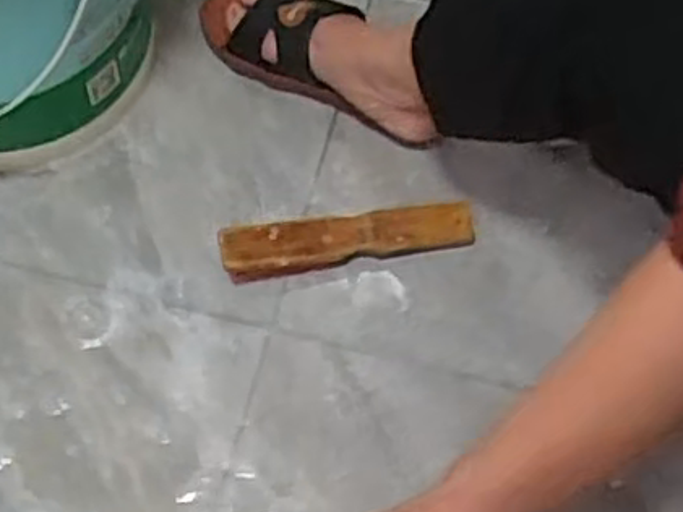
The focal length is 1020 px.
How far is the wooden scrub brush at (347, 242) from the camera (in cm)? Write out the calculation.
Edges: (220, 256), (475, 226)
Actual size across the view ≈ 21.5 cm
Size in pixels = √((475 - 220)² + (256 - 226)²) = 257 px
Distance = focal length × actual size / size in pixels = 1020 × 21.5 / 257 = 85.3 cm
